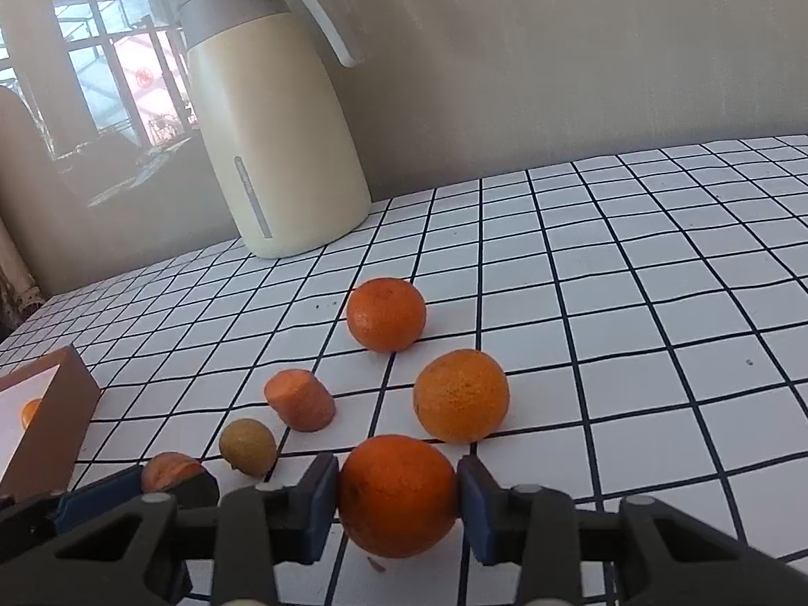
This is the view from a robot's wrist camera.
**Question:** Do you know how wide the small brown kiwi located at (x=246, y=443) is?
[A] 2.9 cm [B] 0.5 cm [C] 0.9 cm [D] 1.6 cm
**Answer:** A

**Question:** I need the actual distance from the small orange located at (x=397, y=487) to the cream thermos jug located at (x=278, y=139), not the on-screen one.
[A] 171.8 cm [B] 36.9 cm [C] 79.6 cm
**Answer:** B

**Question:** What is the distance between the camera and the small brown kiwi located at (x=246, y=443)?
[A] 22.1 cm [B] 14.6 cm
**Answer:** A

